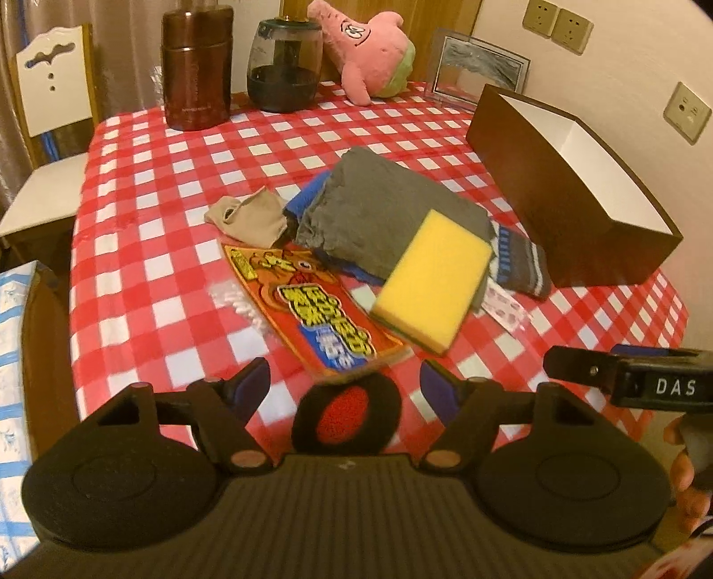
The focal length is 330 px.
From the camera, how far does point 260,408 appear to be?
0.22 m

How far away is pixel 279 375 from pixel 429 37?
0.78m

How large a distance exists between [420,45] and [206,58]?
50.7 cm

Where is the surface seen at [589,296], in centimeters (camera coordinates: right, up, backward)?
(31.2, -1.7, -34.5)

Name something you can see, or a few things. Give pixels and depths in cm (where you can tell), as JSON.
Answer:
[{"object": "yellow sponge", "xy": [432, 296], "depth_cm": 25.9}, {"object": "orange snack packet", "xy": [312, 307], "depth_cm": 23.9}, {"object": "dark glass jar", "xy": [285, 67]}, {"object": "brown canister", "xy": [196, 67], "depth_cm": 36.2}, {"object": "folded grey cloth", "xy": [383, 218], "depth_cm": 30.7}, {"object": "white chair", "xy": [49, 116]}]

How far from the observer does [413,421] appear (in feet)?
0.76

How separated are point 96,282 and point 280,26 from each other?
43.5 cm

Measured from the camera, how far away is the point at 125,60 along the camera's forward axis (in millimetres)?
864

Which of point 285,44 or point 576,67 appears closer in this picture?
point 285,44

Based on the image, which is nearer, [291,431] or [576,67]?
[291,431]

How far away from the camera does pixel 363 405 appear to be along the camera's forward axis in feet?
0.75

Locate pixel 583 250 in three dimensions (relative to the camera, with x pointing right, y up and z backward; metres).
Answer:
(0.258, 0.036, -0.296)

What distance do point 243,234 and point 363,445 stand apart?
21.2 cm

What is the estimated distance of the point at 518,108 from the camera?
480 millimetres

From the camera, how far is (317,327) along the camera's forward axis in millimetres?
224

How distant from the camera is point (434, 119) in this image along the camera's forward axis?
566 millimetres

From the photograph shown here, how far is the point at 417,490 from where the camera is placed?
0.167ft

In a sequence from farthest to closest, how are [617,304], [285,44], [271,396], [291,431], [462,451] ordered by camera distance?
[285,44], [617,304], [271,396], [291,431], [462,451]
